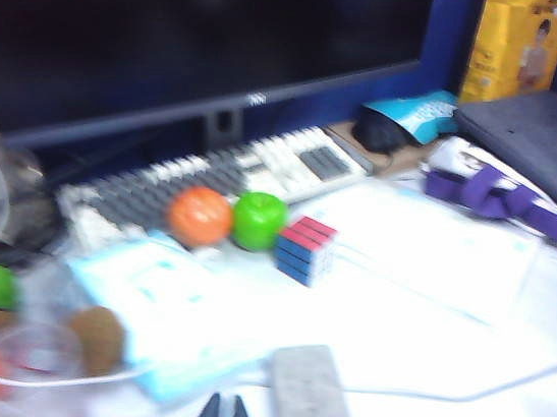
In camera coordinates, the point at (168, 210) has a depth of 0.569 meters.
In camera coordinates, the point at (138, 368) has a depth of 0.425 meters.
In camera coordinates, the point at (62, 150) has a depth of 0.607 meters.
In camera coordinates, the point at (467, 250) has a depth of 0.628 meters.
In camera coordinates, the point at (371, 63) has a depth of 0.697 meters.
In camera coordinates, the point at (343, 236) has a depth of 0.646 meters.
